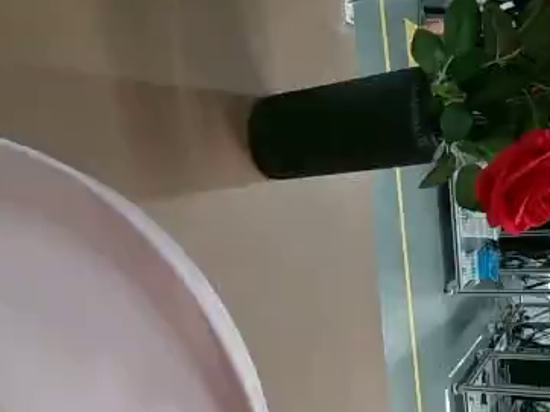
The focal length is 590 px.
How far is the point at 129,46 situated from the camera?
0.510m

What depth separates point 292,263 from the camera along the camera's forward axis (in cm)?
70.3

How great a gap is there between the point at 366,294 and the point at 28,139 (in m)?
0.580

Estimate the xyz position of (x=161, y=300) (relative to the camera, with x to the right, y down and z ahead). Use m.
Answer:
(-0.031, 0.026, 0.162)

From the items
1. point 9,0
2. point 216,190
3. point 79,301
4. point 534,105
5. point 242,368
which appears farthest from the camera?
point 216,190

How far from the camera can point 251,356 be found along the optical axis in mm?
618

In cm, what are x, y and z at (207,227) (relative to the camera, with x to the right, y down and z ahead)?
(-6.5, 2.2, 57.6)

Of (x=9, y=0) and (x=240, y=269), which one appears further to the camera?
(x=240, y=269)

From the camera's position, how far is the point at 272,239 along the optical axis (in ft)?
2.203

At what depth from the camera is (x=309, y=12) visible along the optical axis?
77.9 centimetres

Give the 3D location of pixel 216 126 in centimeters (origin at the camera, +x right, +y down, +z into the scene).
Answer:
(-5.8, -7.8, 60.1)

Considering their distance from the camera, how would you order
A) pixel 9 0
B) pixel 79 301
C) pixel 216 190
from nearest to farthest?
1. pixel 79 301
2. pixel 9 0
3. pixel 216 190

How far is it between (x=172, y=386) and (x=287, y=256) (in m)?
0.524

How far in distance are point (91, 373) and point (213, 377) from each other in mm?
47

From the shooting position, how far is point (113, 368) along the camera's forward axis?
0.592ft

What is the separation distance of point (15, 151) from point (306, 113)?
479 millimetres

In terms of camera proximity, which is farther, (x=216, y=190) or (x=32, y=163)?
(x=216, y=190)

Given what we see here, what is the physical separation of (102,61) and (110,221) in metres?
0.361

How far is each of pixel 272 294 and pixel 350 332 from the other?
20.8 cm

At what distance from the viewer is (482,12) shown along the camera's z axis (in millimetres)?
527

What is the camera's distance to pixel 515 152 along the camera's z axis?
0.474 metres

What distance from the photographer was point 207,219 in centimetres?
57.7

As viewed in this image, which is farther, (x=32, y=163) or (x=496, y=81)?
(x=496, y=81)
